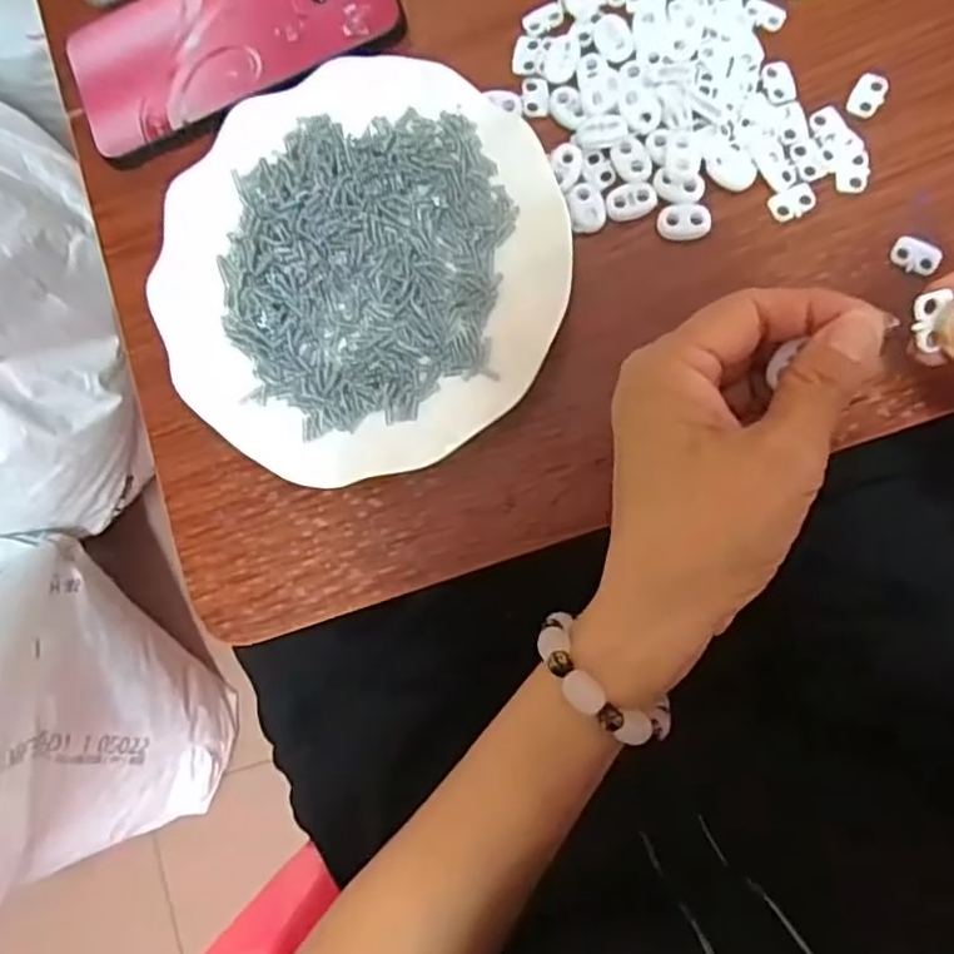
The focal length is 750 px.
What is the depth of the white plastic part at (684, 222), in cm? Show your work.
Edge pixels: (656, 222), (712, 222)
True span ≈ 2.5 cm
Apparent span = 712 - 656 = 56 px
Distance from the camera = focal length * true span / apparent span = 750 * 2.5 / 56 = 33.5 cm
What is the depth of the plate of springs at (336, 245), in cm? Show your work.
Edge pixels: (341, 57), (341, 488)
True span ≈ 19.6 cm
Apparent span = 488 - 57 = 431 px
Distance from the camera = focal length * true span / apparent span = 750 * 19.6 / 431 = 34.1 cm
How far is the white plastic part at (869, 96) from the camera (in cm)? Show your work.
Edge pixels: (878, 74), (856, 118)
True span ≈ 2.2 cm
Apparent span = sqrt((878 - 856)^2 + (118 - 74)^2) = 49 px
Distance from the camera = focal length * true span / apparent span = 750 * 2.2 / 49 = 33.7 cm
